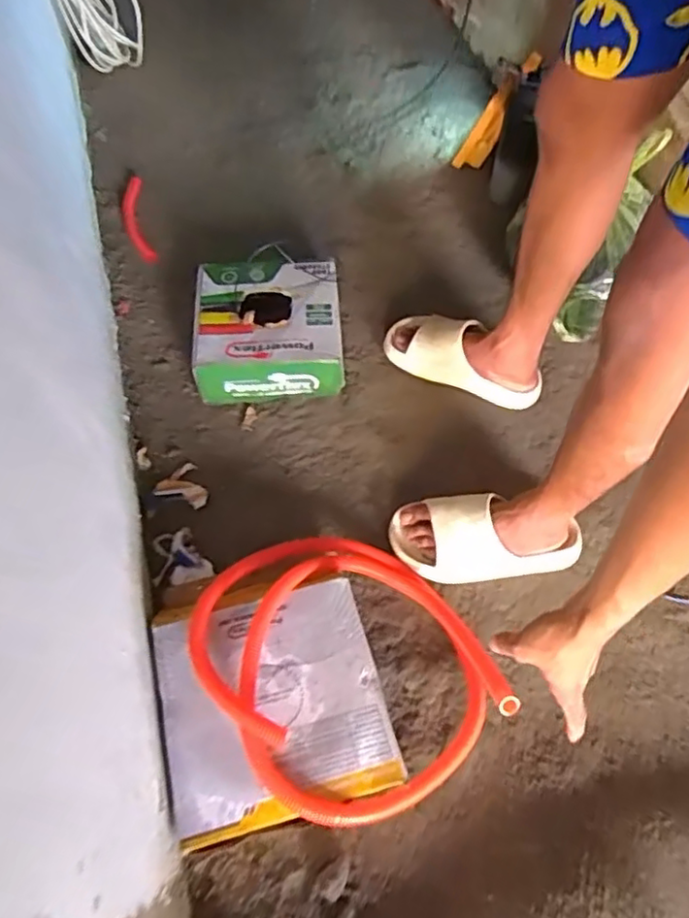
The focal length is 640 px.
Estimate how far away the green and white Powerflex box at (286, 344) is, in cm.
108.9
